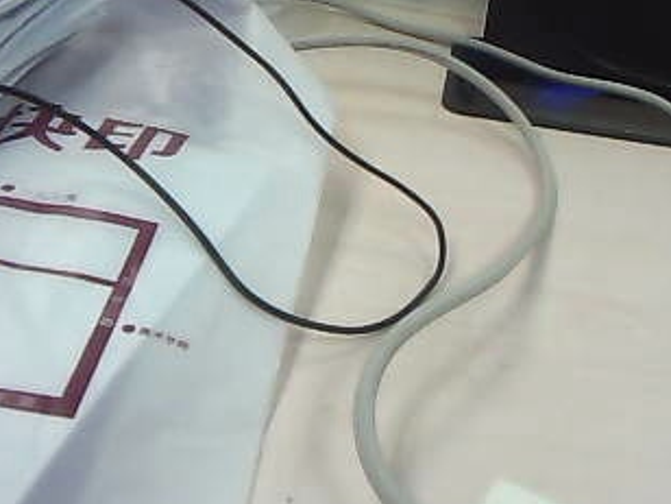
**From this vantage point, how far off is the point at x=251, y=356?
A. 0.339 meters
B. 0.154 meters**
A.

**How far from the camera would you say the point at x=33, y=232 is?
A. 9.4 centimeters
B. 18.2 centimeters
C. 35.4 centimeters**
C.

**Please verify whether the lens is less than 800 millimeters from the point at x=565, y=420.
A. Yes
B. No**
A.

